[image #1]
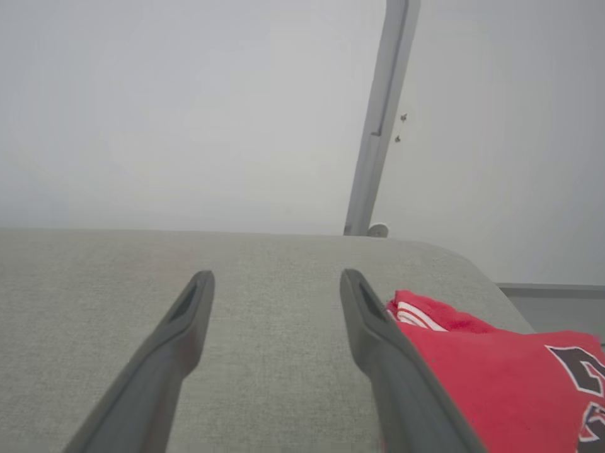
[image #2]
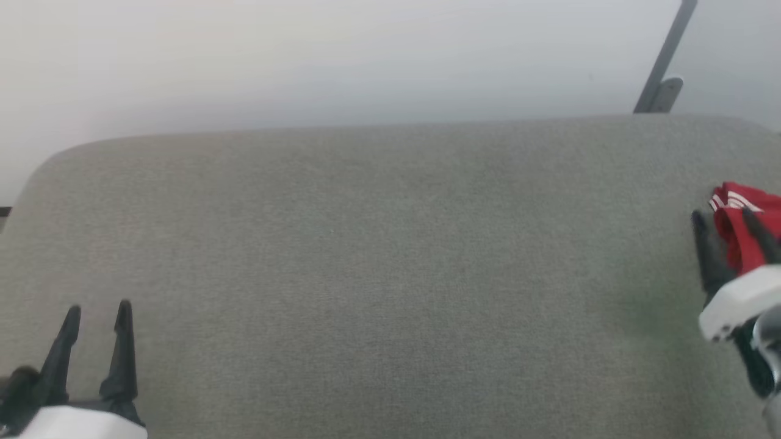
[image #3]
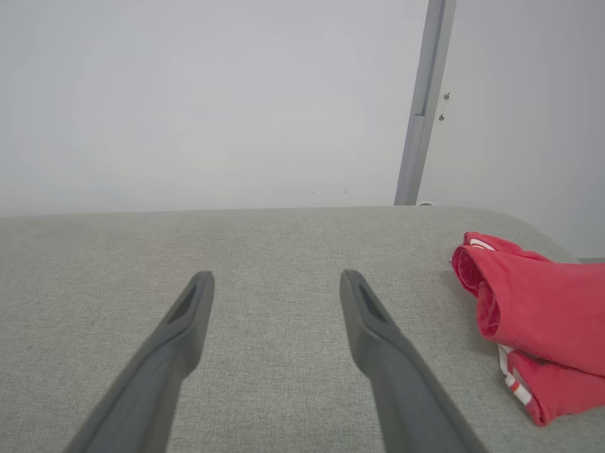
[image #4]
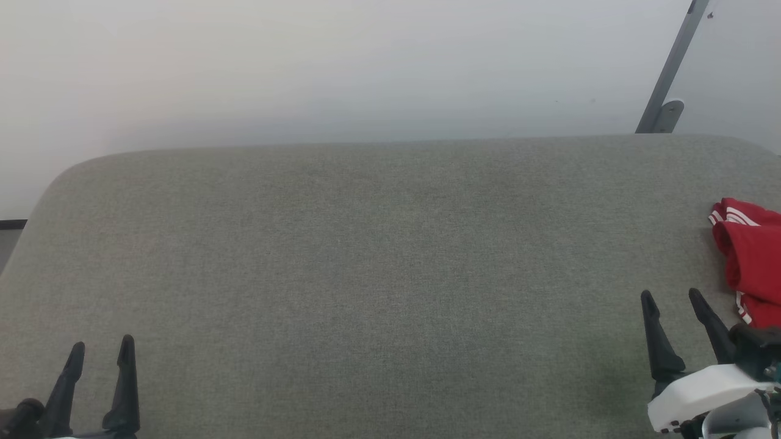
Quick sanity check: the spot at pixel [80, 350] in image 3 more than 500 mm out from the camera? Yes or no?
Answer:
no
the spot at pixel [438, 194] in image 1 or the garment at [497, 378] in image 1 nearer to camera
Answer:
garment at [497, 378] in image 1
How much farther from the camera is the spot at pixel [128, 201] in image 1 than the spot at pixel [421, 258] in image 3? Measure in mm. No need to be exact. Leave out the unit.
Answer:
196
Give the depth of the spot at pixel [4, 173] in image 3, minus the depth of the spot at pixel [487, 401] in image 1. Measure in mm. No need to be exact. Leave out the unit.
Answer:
358
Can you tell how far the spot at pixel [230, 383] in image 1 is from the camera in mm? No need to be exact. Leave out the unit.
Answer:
232
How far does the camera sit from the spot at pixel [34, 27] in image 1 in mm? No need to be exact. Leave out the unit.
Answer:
385
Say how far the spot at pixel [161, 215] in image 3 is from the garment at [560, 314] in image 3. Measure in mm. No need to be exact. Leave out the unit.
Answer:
438
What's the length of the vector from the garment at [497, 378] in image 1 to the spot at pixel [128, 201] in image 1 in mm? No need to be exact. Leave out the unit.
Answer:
582
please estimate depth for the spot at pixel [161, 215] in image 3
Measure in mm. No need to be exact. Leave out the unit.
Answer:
429
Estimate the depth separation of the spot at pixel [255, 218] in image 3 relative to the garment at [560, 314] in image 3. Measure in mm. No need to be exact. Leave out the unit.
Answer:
193
